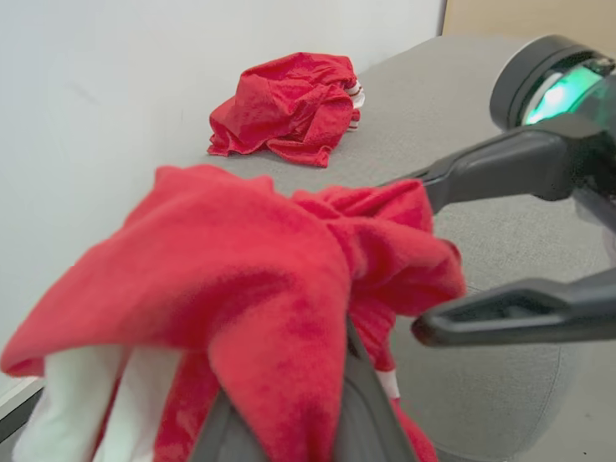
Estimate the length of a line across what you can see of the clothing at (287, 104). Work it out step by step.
Physical size ~ 13.8 cm
Edge pixels: (281, 157), (293, 55)
Size in the image = sqrt((293 - 281)**2 + (157 - 55)**2) = 103 px
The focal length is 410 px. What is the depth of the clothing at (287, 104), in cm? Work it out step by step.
Depth = focal length * physical size / size in the image = 410 * 13.8 / 103 = 54.9 cm
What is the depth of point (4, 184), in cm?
51.8
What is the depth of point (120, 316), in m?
0.074
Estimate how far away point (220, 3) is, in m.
0.695
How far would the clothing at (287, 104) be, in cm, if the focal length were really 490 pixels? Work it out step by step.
Depth = focal length * physical size / size in the image = 490 * 13.8 / 103 = 65.7 cm
